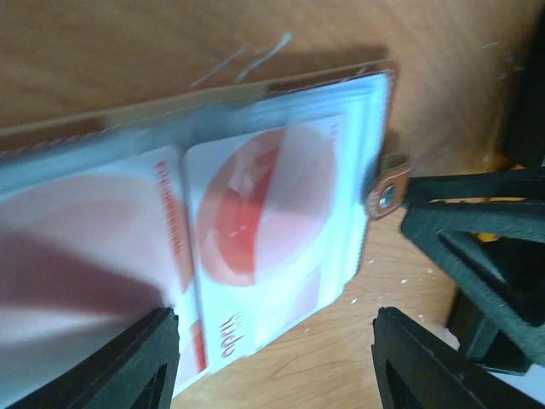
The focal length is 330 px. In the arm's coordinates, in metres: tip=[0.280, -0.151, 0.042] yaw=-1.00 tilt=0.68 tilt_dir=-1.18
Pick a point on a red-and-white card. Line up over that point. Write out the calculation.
Red-and-white card: pixel (263, 213)
Where the gripper would land: (236, 288)
Offset right in the picture ≈ 0.012 m
Offset up in the picture ≈ 0.023 m
Picture right, in the arm's axes = (cos(yaw), sin(yaw)) = (cos(-1.00), sin(-1.00)) = (0.540, -0.841)
Picture up, in the arm's axes = (-sin(yaw), cos(yaw)) = (0.841, 0.540)
Move = offset right · picture right + offset up · picture up = 0.012 · (0.540, -0.841) + 0.023 · (0.841, 0.540) = (0.026, 0.002) m
Goal = tip + move = (0.280, -0.151) + (0.026, 0.002) = (0.306, -0.149) m
Distance to move = √(0.026² + 0.002²) = 0.026 m
Lined up to begin with (within 0.02 m)? 0.026 ≥ 0.02, so no
